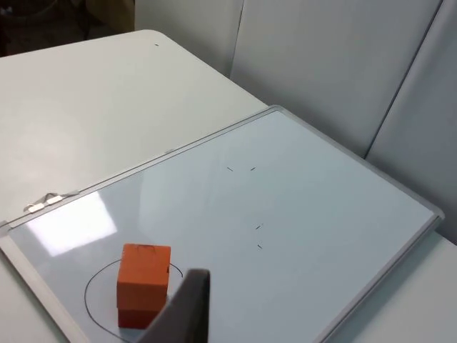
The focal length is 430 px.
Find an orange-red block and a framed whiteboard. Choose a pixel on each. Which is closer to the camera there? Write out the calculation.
Orange-red block: at (143, 275), depth ≈ 44.1 cm
Framed whiteboard: at (297, 228), depth ≈ 66.6 cm
Compare the depths: 44.1 < 66.6
Closer: orange-red block
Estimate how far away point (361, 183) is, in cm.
77.6
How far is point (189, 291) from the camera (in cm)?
9.9
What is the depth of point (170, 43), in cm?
106.5
